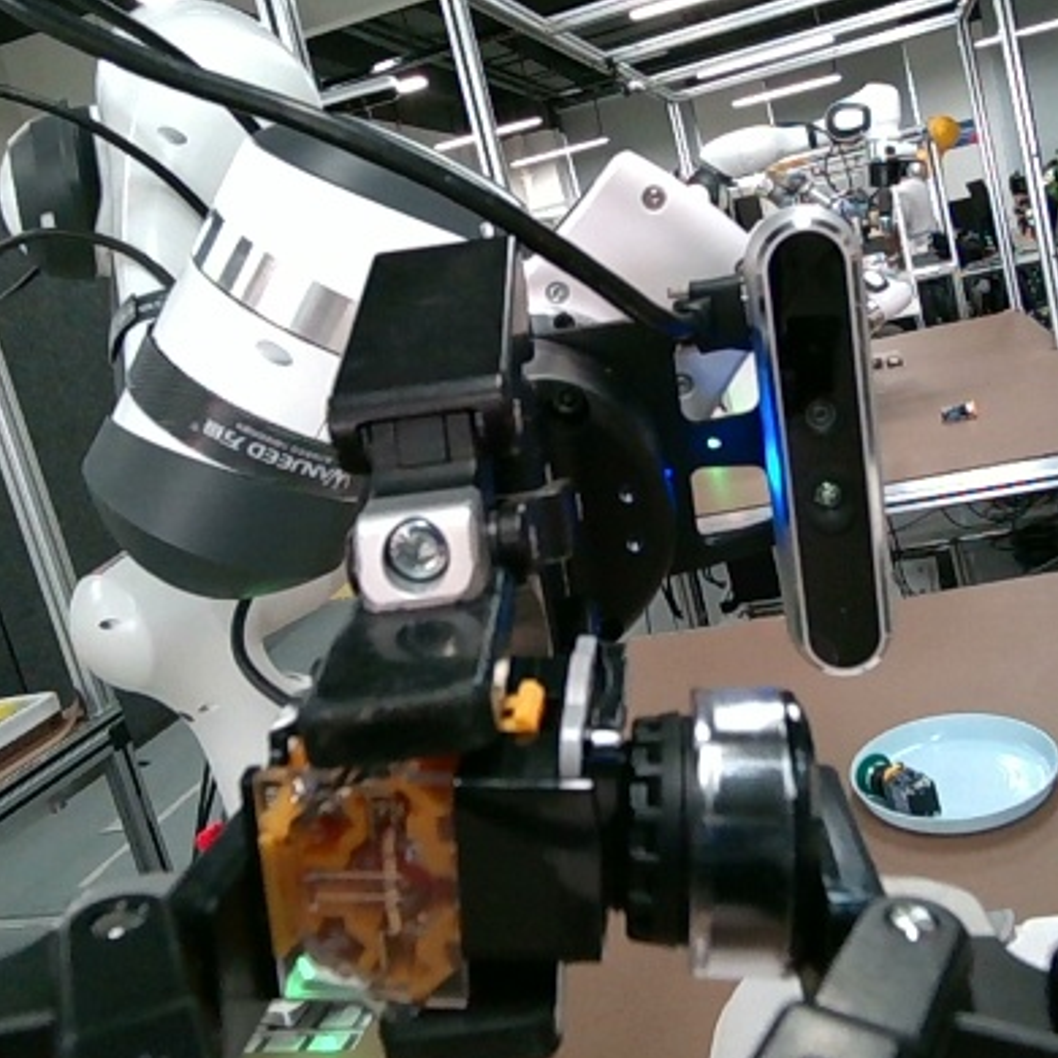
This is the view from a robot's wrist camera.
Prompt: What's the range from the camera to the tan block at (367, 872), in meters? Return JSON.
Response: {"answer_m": 0.13}

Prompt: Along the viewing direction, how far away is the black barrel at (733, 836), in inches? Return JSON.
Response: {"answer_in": 5}

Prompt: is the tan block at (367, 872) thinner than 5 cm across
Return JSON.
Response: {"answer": true}

